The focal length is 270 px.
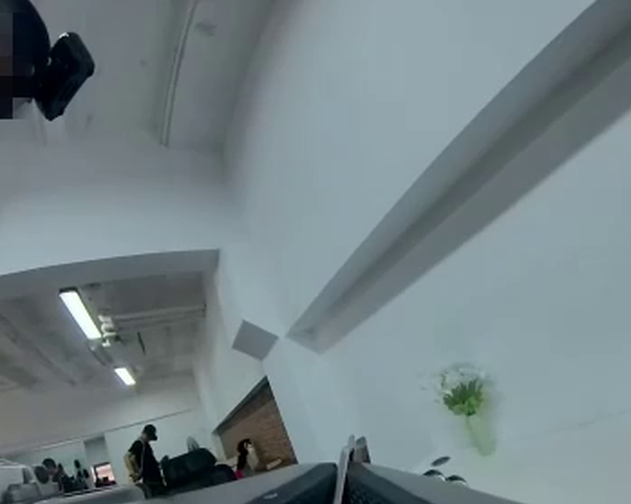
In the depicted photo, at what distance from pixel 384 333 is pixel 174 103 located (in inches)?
80.07

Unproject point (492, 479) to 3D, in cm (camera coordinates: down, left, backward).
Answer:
(49.1, -40.2, -39.2)

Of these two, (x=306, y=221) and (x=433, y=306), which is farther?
(x=306, y=221)

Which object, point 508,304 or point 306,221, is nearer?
point 508,304

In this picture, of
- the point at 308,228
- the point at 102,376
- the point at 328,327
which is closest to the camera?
the point at 308,228

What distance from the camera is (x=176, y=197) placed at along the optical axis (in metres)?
1.853

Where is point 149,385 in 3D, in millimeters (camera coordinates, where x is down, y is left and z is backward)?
(2549, 3556, -4804)

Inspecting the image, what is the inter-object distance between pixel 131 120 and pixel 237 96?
34.00 inches

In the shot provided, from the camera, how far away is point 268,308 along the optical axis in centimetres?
149.0

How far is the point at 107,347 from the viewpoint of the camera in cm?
372.6

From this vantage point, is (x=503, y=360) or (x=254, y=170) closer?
(x=503, y=360)

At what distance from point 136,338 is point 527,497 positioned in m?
5.012

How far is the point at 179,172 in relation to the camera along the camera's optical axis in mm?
2003

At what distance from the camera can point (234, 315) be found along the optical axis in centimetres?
153.8

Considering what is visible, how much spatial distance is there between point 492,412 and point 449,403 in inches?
6.20

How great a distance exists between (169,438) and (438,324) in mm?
5905

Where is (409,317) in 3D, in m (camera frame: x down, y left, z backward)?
(0.215, -0.324, -0.886)

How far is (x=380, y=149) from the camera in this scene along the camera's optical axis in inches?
30.89

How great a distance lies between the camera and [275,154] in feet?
4.545

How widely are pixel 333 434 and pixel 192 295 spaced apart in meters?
3.193

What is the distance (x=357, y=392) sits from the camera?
1.136 meters

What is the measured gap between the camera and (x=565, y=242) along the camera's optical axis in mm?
488

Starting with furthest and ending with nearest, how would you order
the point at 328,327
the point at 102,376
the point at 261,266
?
the point at 102,376
the point at 261,266
the point at 328,327
